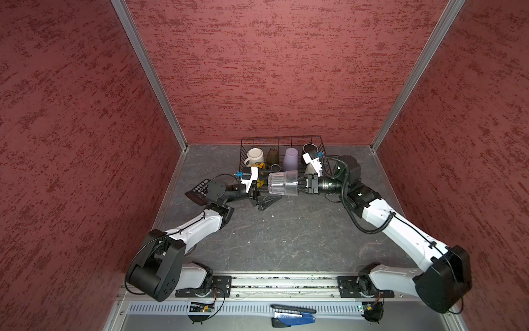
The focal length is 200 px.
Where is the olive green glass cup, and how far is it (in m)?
(272, 156), 1.054 m
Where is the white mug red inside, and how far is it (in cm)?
(254, 155), 104.6 cm
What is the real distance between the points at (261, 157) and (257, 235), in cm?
38.9
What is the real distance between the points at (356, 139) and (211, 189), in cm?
100.2
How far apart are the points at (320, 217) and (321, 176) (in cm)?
37.0
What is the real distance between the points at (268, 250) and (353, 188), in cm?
45.9
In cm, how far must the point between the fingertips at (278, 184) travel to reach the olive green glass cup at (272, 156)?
39.6
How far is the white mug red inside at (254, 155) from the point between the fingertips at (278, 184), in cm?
40.4
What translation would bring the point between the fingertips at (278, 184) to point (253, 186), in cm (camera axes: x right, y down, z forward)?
-8.4, 0.5, -1.0
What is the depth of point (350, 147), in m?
1.248
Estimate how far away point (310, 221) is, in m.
0.929
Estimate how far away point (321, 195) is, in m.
1.018
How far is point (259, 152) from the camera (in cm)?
106.4
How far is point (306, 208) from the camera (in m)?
0.974
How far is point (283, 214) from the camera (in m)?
0.950
